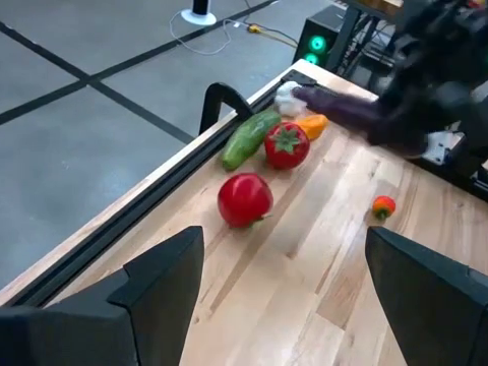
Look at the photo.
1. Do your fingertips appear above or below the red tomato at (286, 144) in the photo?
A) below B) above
A) below
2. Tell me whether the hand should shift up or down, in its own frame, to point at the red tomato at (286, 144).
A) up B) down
B) down
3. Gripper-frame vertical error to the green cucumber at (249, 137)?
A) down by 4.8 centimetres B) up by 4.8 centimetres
A) down by 4.8 centimetres
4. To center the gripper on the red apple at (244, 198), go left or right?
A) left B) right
A) left
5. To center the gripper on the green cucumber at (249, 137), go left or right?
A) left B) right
A) left
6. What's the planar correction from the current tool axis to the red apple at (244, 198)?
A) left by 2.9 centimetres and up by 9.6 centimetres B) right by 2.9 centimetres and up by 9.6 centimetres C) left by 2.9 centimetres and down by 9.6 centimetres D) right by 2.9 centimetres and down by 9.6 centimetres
C) left by 2.9 centimetres and down by 9.6 centimetres
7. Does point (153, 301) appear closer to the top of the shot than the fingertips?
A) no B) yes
A) no
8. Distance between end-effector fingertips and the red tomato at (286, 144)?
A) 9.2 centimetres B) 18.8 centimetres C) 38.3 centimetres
C) 38.3 centimetres
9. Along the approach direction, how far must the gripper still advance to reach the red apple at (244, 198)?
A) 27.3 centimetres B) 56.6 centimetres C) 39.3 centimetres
A) 27.3 centimetres
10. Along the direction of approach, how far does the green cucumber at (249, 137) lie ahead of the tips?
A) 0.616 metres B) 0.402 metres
B) 0.402 metres
